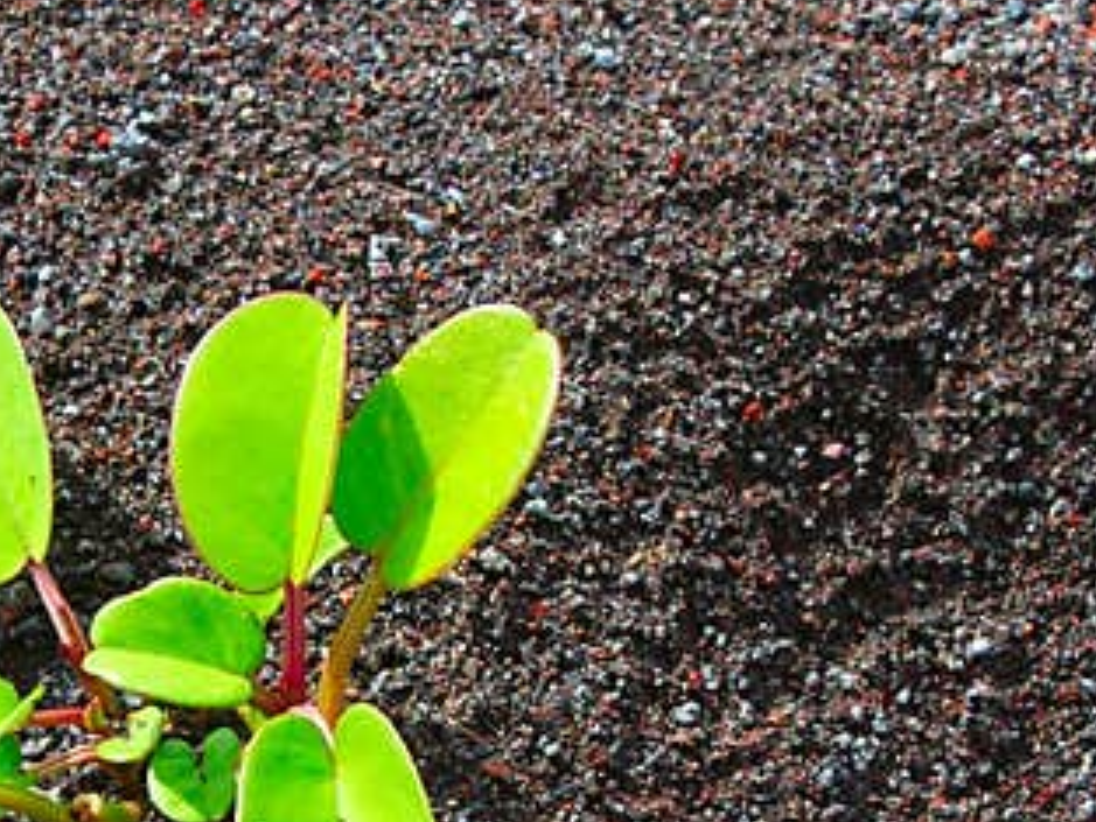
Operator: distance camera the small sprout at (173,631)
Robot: The estimated depth of the small sprout at (173,631) from the camera is 20.9 in.
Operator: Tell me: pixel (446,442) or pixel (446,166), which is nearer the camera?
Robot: Of pixel (446,442) and pixel (446,166), nearest the camera position is pixel (446,442).
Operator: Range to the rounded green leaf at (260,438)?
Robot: Along the camera's viewing axis, the rounded green leaf at (260,438) is 20.7 in out.
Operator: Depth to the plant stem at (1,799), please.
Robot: In camera coordinates, the plant stem at (1,799) has a depth of 21.6 in.
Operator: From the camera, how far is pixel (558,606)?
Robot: The camera is separated from pixel (558,606) by 23.5 in.
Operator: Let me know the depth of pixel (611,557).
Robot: Along the camera's viewing axis, pixel (611,557) is 23.6 in out.
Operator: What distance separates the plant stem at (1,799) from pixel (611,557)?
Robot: Between the plant stem at (1,799) and pixel (611,557), the distance is 4.3 in.
